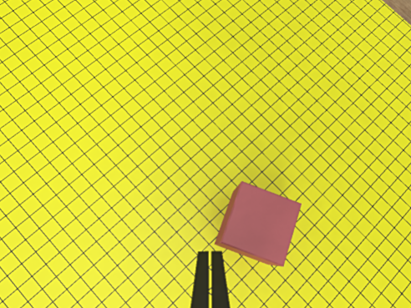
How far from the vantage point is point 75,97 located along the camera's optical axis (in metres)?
0.214

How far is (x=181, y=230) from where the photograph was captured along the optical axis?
7.70 inches

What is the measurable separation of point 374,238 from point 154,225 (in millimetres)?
133

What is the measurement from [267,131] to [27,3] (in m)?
0.180

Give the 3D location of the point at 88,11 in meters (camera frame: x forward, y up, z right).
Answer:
(0.232, 0.096, -0.079)

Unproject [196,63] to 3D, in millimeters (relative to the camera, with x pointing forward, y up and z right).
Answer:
(227, 60, -6)

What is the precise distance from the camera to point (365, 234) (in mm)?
202

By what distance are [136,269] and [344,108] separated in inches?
6.56

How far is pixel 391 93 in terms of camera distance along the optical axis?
231 mm

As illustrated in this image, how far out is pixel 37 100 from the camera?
21.2 cm

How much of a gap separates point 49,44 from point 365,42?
217mm

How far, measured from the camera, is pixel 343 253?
0.198 meters

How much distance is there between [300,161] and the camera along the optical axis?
212 millimetres

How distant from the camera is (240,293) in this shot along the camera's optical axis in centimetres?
18.8

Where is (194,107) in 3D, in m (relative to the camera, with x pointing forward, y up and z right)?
(0.218, 0.030, -0.007)

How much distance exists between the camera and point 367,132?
221 millimetres
